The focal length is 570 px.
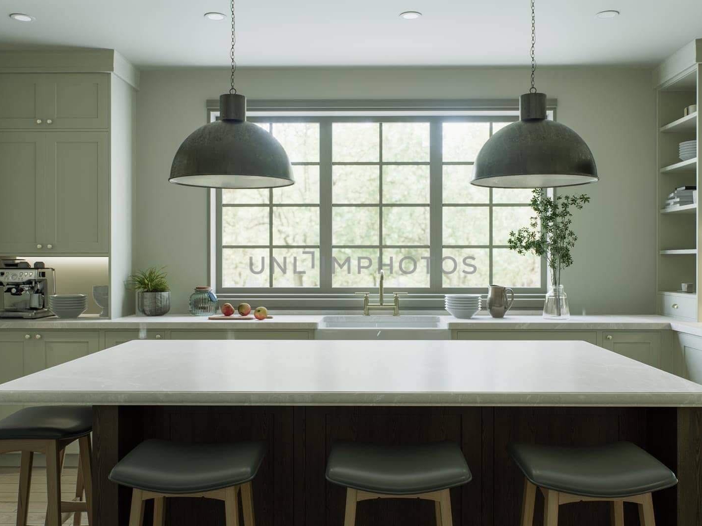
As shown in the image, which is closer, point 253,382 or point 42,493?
point 253,382

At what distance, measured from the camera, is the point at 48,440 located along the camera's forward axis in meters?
2.07

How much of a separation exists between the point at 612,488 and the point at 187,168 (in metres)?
1.67

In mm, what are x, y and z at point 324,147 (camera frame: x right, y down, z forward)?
(-210, -915, 4505)

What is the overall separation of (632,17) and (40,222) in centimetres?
405

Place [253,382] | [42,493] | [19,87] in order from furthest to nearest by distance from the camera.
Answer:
[19,87] → [42,493] → [253,382]

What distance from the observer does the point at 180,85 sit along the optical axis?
4384 millimetres

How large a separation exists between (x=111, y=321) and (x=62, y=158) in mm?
1194

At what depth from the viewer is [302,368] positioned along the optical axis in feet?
6.96

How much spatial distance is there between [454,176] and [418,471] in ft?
10.3

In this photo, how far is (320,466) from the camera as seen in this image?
2155mm

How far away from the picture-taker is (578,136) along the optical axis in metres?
1.95

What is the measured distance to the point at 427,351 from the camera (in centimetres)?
252

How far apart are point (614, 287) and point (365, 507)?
2.98m

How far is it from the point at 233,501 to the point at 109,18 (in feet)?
9.81

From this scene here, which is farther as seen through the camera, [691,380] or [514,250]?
[514,250]

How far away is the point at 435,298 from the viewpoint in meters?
4.39

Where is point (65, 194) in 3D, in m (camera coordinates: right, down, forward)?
(-1.98, -0.48, 3.97)

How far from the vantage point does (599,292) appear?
14.0ft

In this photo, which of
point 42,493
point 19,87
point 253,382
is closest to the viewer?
point 253,382

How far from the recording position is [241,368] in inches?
83.4

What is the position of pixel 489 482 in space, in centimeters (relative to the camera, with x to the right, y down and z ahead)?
(52, 83, 214)
